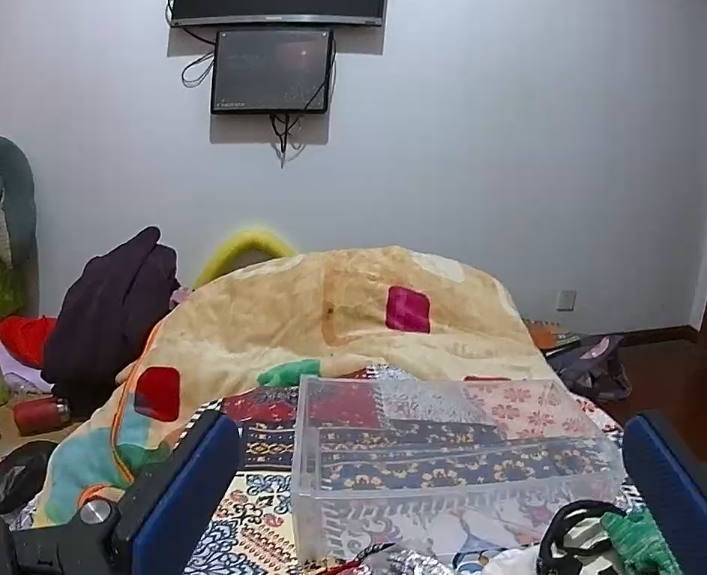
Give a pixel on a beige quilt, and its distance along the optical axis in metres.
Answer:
(343, 317), 0.802 metres

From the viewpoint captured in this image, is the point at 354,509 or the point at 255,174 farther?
the point at 255,174

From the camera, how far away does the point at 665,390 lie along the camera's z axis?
1522 mm

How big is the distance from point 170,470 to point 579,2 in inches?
77.99

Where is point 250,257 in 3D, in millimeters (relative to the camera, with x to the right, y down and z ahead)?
(-360, -104, 1582)

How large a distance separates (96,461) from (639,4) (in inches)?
90.46

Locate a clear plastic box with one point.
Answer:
(447, 459)

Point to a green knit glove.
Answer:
(650, 564)

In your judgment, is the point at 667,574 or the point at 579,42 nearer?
the point at 667,574

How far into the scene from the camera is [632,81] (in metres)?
1.53

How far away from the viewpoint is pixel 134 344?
0.76 m

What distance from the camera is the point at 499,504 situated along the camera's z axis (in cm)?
28.1

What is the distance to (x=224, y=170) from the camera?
1.51 metres

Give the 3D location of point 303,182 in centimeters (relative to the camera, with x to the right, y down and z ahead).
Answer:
(-17.8, -35.6, 155.6)

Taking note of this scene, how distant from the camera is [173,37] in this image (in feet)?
4.40

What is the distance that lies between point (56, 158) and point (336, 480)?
1637 mm

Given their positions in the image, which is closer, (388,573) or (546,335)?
(388,573)

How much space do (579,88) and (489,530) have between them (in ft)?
5.72

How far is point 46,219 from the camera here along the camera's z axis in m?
1.47

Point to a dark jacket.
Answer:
(110, 309)

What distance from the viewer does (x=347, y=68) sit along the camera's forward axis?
4.741 feet
